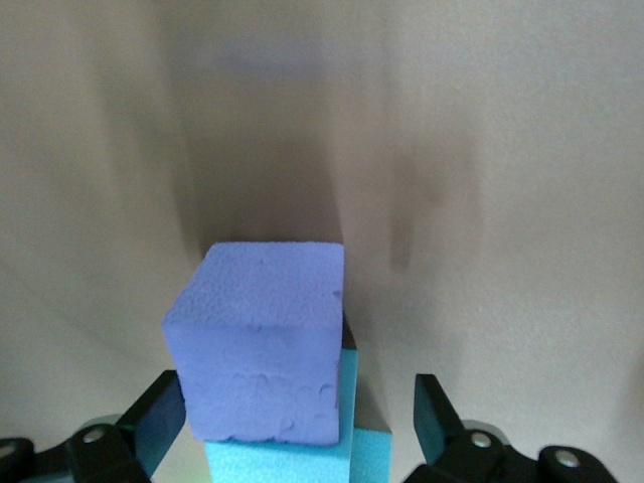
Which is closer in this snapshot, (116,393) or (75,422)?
(116,393)

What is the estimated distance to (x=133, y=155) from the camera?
0.576ft

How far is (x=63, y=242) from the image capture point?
209 millimetres

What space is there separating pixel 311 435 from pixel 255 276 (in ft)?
0.207

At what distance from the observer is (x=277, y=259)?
0.160 meters

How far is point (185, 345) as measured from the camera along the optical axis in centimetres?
13.0

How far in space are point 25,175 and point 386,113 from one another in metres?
0.182

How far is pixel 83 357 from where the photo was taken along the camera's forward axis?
9.92 inches

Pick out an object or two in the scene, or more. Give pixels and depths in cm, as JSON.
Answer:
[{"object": "purple block", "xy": [257, 352], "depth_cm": 12.9}]

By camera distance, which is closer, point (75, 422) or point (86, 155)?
point (86, 155)

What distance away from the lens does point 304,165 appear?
15.9cm

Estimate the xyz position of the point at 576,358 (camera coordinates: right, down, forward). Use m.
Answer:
(0.109, 0.049, 0.168)

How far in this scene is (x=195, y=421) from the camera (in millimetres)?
147

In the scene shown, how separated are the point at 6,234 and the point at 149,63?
14.1 centimetres

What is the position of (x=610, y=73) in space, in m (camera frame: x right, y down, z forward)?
(0.089, -0.054, 0.121)

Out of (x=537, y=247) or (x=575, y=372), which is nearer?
(x=537, y=247)

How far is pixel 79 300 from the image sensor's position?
0.227 m

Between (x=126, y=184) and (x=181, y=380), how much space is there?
0.099 m
